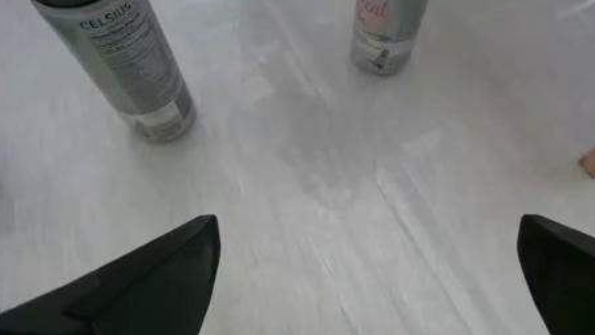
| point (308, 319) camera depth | 12.2 in |
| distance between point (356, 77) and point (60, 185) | 10.3 in |
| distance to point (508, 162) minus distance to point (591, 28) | -2.2 in |
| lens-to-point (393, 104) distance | 14.9 in |
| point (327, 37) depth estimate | 16.2 in |
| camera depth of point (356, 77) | 15.4 in |
